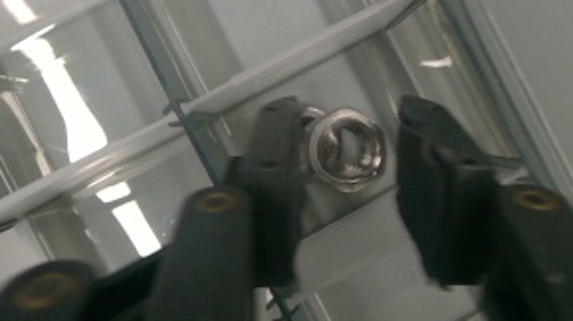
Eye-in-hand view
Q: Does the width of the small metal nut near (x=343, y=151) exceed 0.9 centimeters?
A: Yes.
